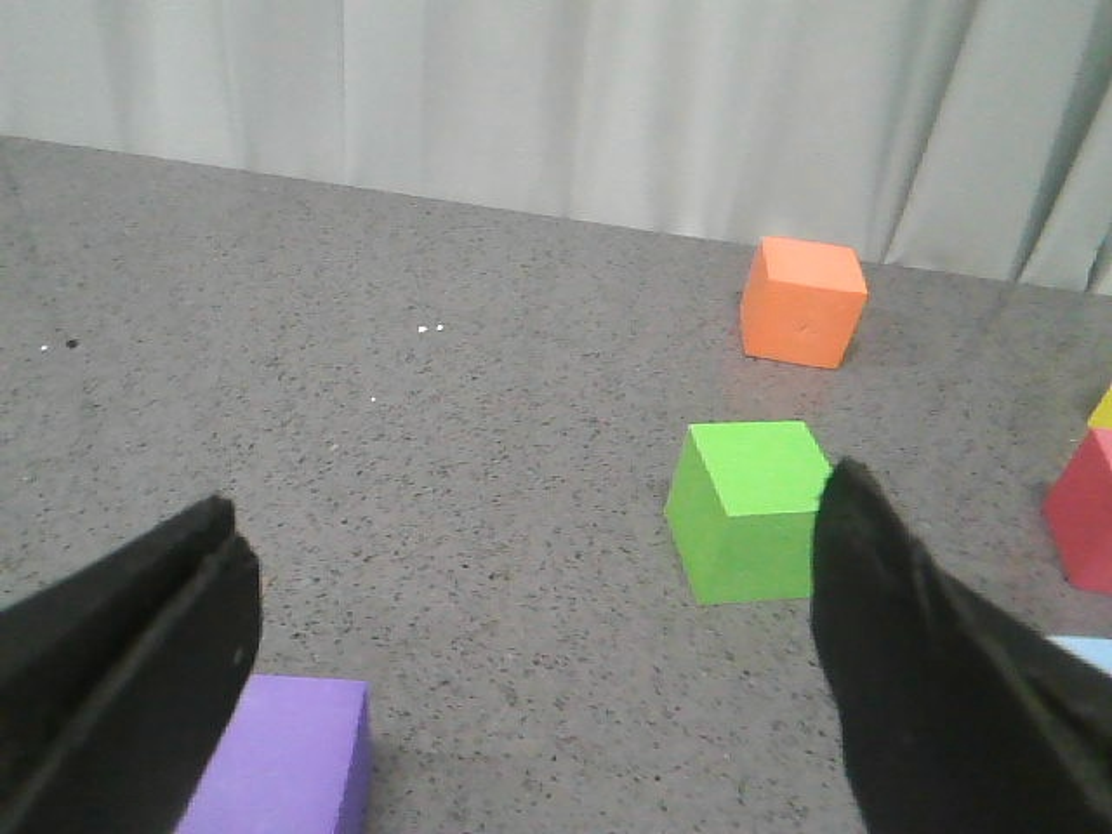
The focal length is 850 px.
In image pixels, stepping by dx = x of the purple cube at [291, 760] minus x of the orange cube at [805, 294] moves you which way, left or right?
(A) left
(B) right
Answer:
A
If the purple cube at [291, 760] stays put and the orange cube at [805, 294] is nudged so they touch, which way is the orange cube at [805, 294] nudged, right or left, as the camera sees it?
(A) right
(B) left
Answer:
B
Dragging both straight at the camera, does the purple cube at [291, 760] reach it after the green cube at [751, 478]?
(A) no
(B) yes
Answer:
A
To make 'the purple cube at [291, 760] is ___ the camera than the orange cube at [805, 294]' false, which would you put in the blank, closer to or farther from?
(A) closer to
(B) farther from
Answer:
B
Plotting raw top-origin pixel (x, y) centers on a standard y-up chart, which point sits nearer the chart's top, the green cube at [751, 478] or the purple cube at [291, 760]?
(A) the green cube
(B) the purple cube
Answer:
B
